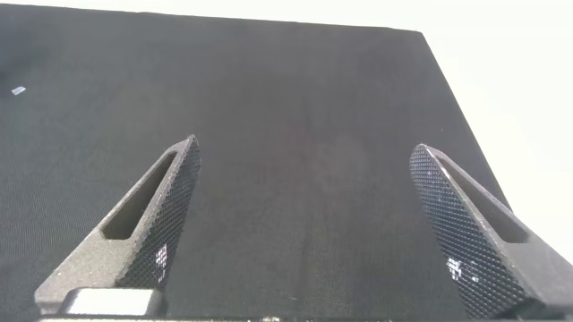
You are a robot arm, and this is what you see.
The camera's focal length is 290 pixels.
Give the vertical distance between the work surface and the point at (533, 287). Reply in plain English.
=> The point at (533, 287) is 9 inches above the work surface.
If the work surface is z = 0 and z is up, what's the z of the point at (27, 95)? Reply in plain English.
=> Measured up from the work surface, the point at (27, 95) is at 0 inches.
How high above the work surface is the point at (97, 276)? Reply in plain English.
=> Relative to the work surface, the height of the point at (97, 276) is 9 inches.
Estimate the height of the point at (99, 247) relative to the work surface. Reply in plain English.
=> Measured up from the work surface, the point at (99, 247) is at 9 inches.
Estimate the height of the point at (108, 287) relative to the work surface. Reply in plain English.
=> Relative to the work surface, the height of the point at (108, 287) is 9 inches.
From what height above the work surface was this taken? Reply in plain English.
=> The lens's height over the work surface is 12 inches.
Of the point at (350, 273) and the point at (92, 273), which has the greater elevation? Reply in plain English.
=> The one that's higher is the point at (92, 273).
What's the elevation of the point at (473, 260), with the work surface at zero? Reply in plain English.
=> Measured up from the work surface, the point at (473, 260) is at 8 inches.
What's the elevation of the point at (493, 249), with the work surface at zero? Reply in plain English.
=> The point at (493, 249) is 9 inches above the work surface.
